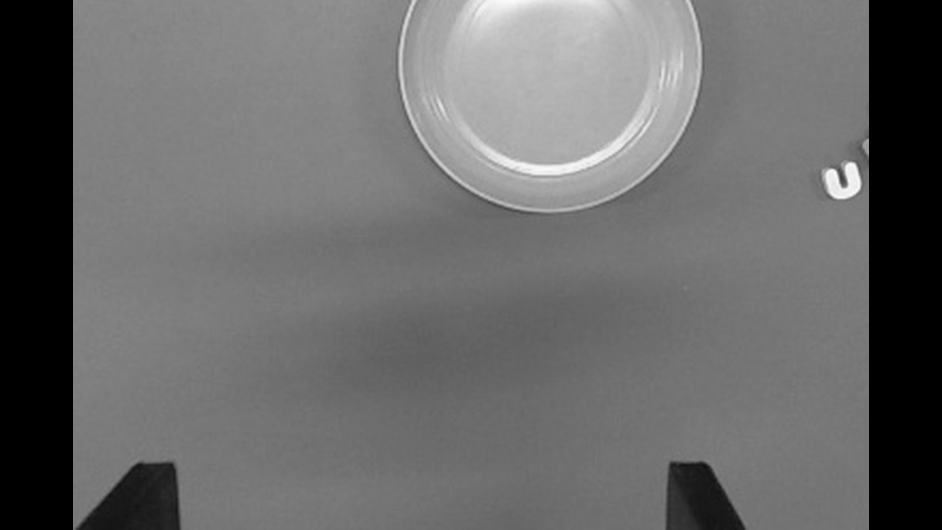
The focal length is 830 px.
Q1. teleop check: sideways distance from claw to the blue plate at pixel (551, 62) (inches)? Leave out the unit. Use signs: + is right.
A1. +2.3

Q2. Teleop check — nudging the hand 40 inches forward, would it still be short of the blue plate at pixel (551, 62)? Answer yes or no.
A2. No.

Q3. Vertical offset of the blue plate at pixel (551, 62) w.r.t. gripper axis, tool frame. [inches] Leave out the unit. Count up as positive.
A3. +3.8

